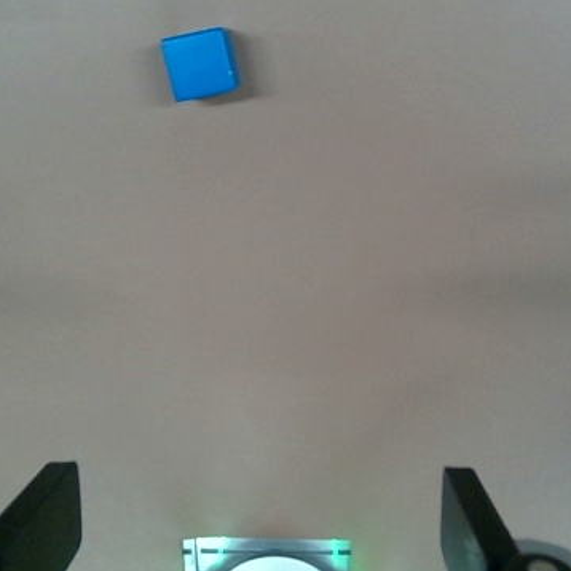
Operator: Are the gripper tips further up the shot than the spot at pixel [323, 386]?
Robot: No.
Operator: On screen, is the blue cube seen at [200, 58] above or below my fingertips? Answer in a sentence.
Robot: The blue cube seen at [200, 58] appears above the fingertips in the picture.
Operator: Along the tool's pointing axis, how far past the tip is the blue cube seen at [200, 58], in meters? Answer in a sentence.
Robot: Projected onto the approach axis, the distance from the fingertips to the blue cube seen at [200, 58] comes to 0.345 m.
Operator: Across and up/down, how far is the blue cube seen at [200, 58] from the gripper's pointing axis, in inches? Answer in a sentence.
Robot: In gripper coordinates, pointing the fingers straight at the blue cube seen at [200, 58] calls for a shift of 2.8 in left and 7.0 in up.
